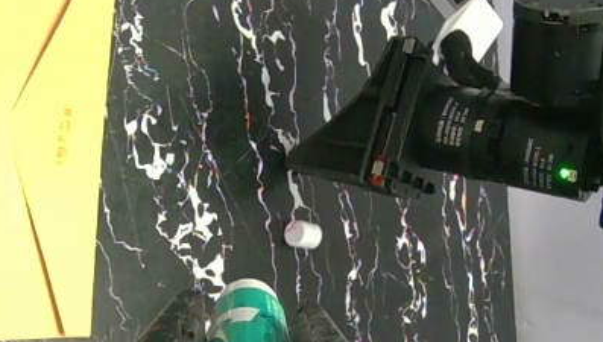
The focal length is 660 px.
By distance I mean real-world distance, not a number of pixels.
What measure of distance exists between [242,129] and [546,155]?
200 millimetres

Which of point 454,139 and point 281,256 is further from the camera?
point 281,256

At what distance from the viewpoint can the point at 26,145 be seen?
1.102 feet

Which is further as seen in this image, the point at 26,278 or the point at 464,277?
the point at 464,277

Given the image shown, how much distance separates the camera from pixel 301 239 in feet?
1.614

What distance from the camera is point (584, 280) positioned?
80.6cm

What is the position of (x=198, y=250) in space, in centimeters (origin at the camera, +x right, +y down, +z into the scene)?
(-6.9, 5.3, 43.0)

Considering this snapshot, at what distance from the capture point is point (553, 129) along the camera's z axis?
0.386 metres

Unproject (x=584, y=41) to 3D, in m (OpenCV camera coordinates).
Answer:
(0.143, -0.065, 0.349)

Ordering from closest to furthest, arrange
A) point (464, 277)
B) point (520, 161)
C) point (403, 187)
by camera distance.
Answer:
1. point (520, 161)
2. point (403, 187)
3. point (464, 277)

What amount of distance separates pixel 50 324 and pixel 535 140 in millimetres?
291

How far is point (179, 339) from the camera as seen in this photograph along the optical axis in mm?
109

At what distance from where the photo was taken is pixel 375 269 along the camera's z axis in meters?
0.591

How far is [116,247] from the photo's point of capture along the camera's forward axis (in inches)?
14.94

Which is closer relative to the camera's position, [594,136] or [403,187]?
[594,136]

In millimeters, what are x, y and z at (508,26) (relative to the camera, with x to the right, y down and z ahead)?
(247, -172, 823)

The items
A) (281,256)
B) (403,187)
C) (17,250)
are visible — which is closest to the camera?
(17,250)

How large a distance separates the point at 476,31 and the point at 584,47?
0.104 metres

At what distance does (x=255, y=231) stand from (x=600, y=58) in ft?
0.801

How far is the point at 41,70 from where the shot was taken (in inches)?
13.58

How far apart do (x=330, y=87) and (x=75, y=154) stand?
0.815 feet

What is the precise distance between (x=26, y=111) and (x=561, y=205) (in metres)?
0.656

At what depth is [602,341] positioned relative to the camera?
31.72 inches
